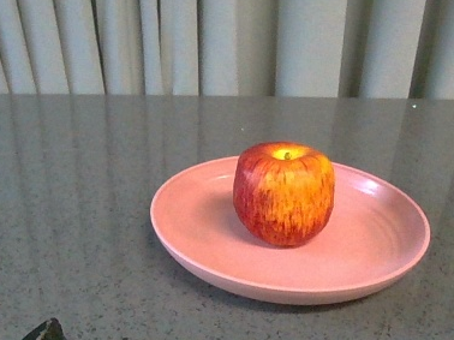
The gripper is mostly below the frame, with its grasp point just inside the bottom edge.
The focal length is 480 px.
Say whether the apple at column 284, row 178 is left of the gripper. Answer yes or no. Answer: No.
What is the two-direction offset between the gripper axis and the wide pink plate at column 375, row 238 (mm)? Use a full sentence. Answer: The alignment correction needed for the wide pink plate at column 375, row 238 in the tool frame is 109 mm right and 114 mm down.
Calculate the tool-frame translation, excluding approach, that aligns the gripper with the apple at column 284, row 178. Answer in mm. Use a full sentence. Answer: The alignment correction needed for the apple at column 284, row 178 in the gripper's own frame is 37 mm right and 59 mm down.
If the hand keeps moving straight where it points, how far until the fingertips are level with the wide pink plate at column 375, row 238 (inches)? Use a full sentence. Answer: The approach-axis offset between the TCP and the wide pink plate at column 375, row 238 is 8.6 in.
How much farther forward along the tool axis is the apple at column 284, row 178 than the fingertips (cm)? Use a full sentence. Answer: Measured along the approach axis, the fingertips are short of the apple at column 284, row 178 by 20.4 cm.
